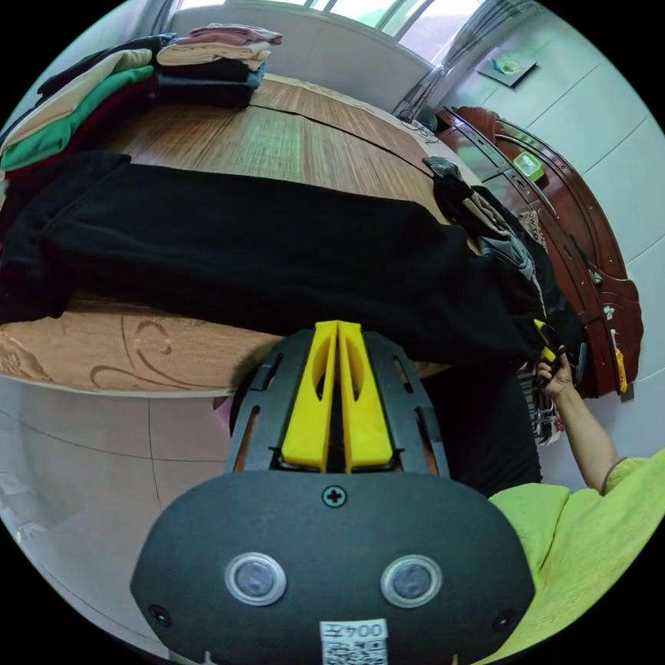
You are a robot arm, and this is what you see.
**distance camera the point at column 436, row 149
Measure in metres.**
1.203m

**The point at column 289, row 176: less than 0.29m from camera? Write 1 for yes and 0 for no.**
0

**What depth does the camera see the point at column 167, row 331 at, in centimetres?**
21.7cm

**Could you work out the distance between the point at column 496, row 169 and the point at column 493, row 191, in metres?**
0.228m

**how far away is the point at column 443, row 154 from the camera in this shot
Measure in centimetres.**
117.9cm

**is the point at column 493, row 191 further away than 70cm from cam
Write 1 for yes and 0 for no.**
1

